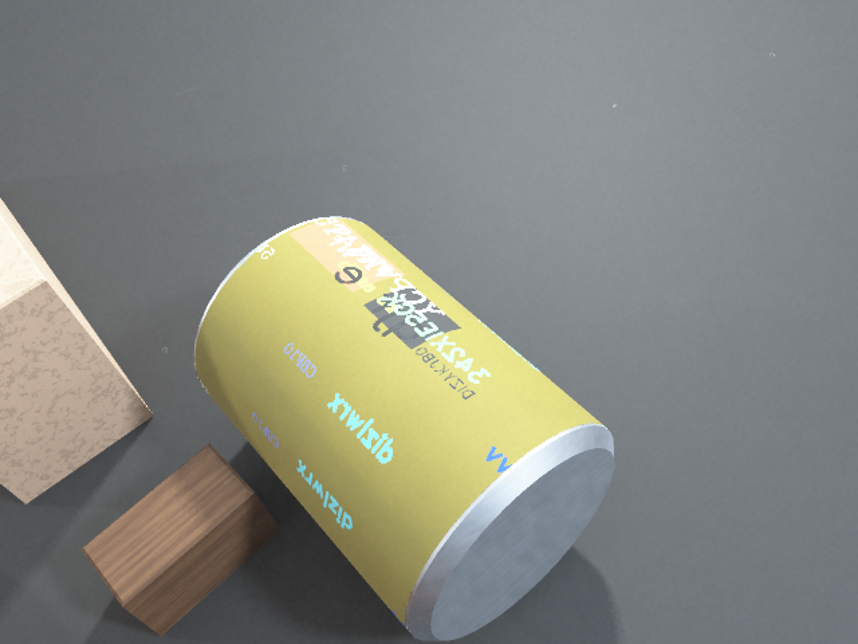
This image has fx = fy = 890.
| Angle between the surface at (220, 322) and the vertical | 50 degrees |
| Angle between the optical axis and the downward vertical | 36 degrees |
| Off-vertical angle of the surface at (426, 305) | 55 degrees |
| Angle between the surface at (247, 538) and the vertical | 0 degrees |
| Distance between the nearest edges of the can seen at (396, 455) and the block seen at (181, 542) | 0.8 cm |
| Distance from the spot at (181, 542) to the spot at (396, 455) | 8.0 cm |
